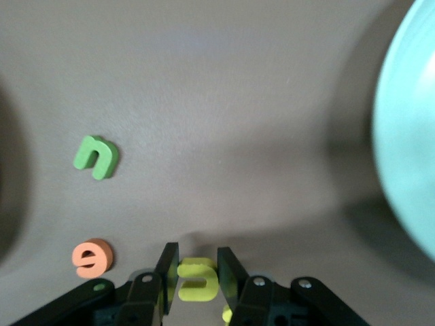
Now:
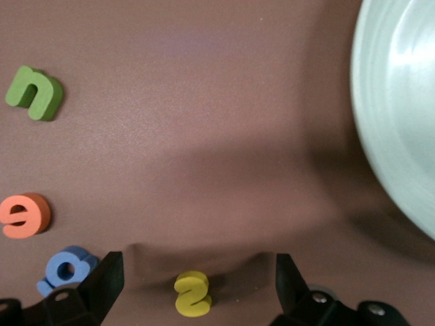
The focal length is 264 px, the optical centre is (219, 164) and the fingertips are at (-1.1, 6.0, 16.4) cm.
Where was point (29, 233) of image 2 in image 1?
[99, 272]
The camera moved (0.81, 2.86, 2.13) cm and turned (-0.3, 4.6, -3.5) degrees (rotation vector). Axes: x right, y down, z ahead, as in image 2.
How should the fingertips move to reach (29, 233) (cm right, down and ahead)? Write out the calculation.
Same point in image 1: (99, 272)
Lens distortion: small
Corrected for the turn = (99, 272) rotated by (0.3, -4.6, 3.5) degrees = (66, 266)
Disparity in x = 66 − 29 = 37 px
Pixels from centre = 66 − 219 = -153 px
Depth = (focal length × move right − pixels from centre × move ahead) ÷ disparity = (264 × 0.81 − (-153) × 2.13) ÷ 37 = (213.84 − (-325.89)) ÷ 37 = 539.73 ÷ 37 = 14.6 cm
Right of the camera = (x − centre x) × depth ÷ focal length = (29 − 219) × 14.6 ÷ 264 = -10.5 cm
Down from the camera = (y − centre y) × depth ÷ focal length = (233 − 164) × 14.6 ÷ 264 = 3.8 cm
From the fingertips = (right, down, depth) − fingertips = (-10.5, 3.8, 14.6) − (-1.1, 6.0, 16.4) = (-9.4, -2.2, -1.8) cm
Between the fingers? no
